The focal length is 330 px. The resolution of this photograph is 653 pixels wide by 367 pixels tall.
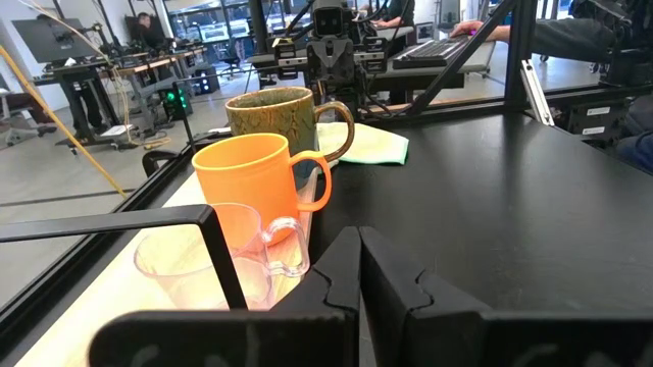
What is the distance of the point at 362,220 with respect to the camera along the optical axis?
404 millimetres

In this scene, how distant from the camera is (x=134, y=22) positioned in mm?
3938

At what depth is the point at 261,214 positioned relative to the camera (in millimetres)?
282

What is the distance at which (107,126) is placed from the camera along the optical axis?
12.905ft

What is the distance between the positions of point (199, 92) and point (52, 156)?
1.997 metres

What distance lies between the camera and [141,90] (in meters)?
3.723

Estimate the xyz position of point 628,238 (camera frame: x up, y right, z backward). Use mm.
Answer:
(-49, 287, -314)

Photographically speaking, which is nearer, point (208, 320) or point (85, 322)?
point (208, 320)

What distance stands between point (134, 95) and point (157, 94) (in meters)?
0.352

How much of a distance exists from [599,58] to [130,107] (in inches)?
179.04

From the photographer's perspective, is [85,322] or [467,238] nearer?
[85,322]

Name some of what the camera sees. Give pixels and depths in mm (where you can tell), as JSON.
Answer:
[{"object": "glass cup", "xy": [251, 269]}, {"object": "mug", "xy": [275, 115], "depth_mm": 346}, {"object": "orange cup", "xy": [255, 189], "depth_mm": 270}]

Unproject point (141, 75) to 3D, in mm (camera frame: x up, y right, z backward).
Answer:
(1350, -2279, -3977)

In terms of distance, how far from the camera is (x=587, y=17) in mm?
728

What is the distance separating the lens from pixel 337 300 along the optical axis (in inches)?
2.39

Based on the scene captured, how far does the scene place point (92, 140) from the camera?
12.382 feet
